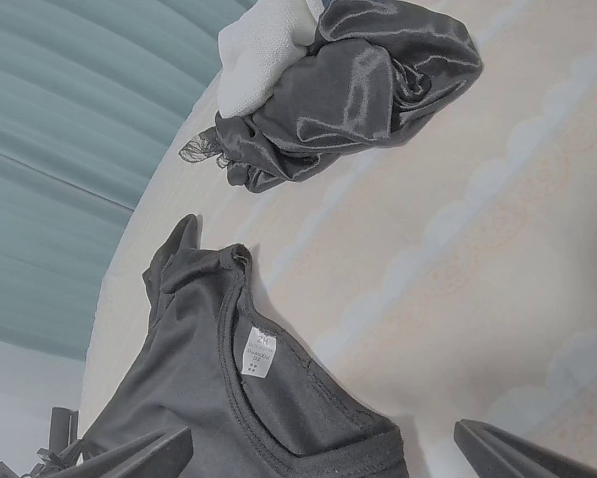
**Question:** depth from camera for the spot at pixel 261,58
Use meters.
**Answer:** ~0.221 m

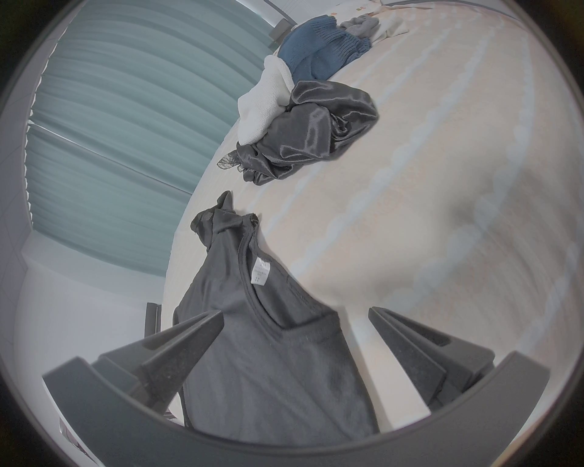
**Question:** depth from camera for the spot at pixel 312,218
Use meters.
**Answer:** ~0.149 m

